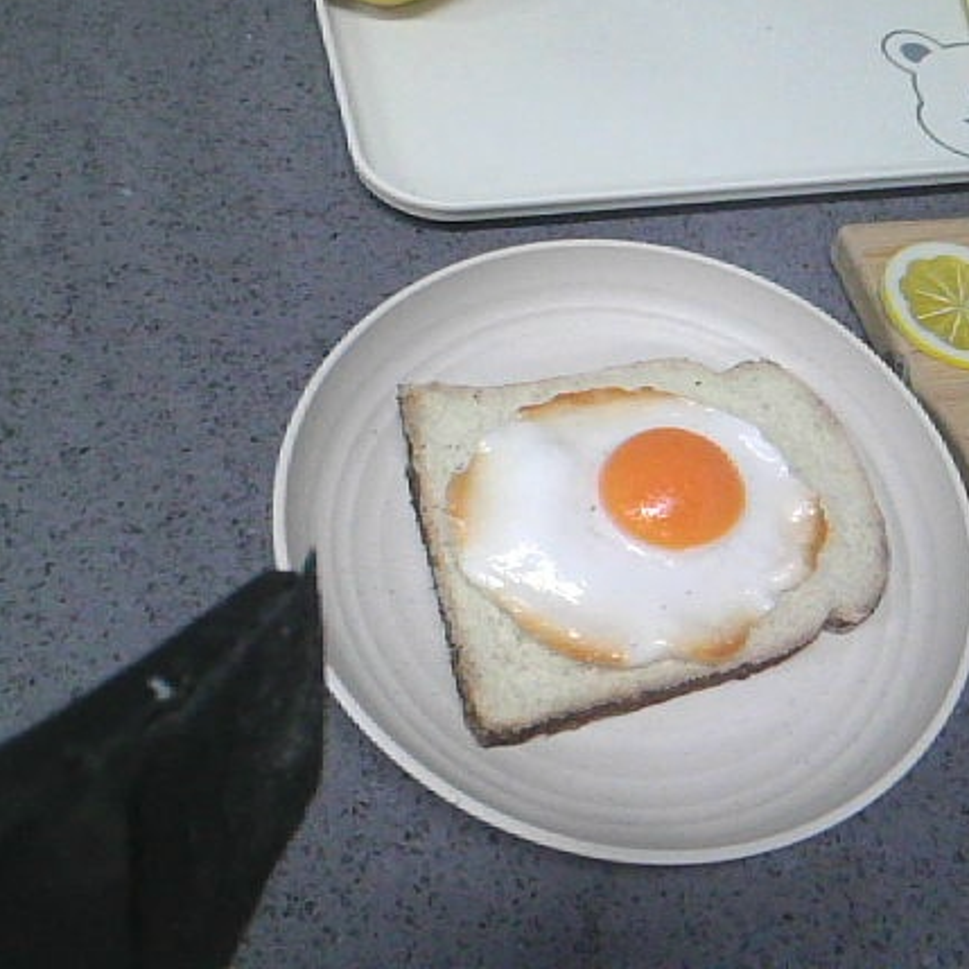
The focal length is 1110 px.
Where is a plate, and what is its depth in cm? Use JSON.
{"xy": [730, 771], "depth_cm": 29.3}
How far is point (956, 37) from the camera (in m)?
0.551
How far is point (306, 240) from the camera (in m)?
0.380
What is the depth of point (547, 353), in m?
0.366
